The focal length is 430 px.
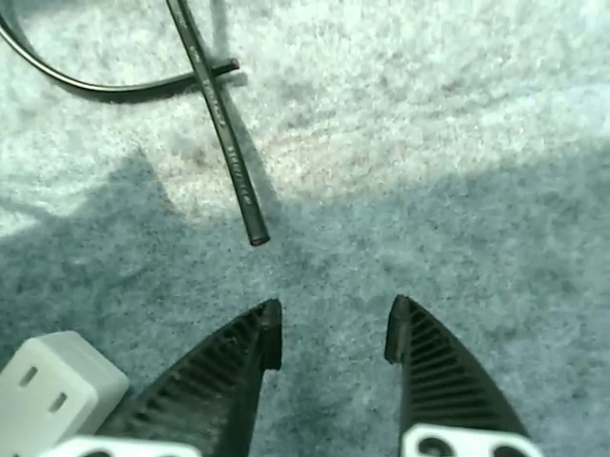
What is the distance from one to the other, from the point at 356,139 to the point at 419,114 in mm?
22

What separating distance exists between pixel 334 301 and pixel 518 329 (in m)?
0.06

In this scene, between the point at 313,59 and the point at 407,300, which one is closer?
the point at 407,300

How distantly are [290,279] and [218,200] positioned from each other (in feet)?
0.12

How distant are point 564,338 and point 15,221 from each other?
7.30 inches

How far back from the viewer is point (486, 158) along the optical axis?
13.9cm

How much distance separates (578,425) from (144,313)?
141mm

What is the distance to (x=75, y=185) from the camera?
0.15m

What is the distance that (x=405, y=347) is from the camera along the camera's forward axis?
0.350 feet

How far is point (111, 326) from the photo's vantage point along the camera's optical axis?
0.14 meters

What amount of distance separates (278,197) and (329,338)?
0.161ft

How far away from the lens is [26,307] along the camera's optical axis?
146 mm

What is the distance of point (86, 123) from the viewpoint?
0.15 meters

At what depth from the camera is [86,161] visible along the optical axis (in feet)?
0.49

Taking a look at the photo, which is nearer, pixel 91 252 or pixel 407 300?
pixel 407 300

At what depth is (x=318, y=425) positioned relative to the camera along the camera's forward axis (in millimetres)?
137

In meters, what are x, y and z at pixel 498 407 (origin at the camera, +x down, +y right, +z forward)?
(0.035, 0.036, 0.085)

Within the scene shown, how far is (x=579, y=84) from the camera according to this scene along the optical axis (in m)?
0.14

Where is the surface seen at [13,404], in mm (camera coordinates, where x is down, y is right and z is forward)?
(51, -89, 125)

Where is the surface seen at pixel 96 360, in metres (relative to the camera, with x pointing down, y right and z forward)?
(0.042, -0.071, 0.139)
